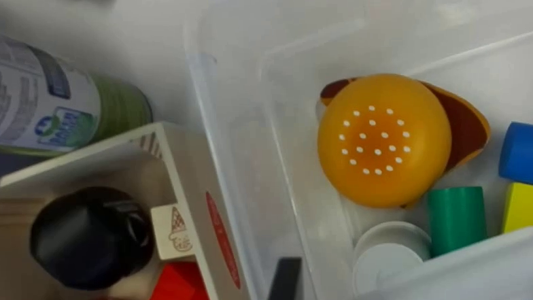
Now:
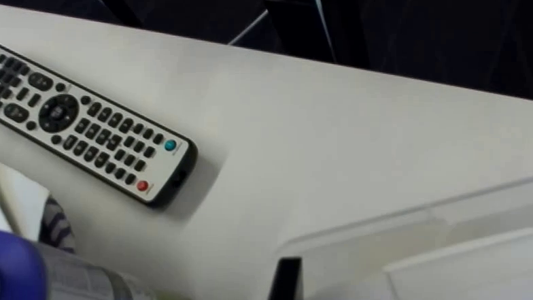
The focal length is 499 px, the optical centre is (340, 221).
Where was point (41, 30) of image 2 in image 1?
out of view
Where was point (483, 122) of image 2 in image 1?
out of view
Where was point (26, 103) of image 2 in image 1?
out of view
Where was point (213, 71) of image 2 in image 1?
out of view
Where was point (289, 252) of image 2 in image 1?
[206, 5]
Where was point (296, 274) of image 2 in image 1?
on the gripper
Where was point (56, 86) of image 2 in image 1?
out of view
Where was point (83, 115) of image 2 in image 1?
out of view
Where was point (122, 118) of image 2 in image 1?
out of view
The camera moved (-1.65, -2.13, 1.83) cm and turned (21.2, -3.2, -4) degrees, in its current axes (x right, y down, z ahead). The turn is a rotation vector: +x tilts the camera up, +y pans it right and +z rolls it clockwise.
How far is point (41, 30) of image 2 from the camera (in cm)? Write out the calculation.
Match in image 1: out of view, so can't triangulate
Estimated depth ≈ 39.9 cm
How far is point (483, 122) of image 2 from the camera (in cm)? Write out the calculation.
Match in image 1: out of view, so can't triangulate
Estimated depth ≈ 31.2 cm
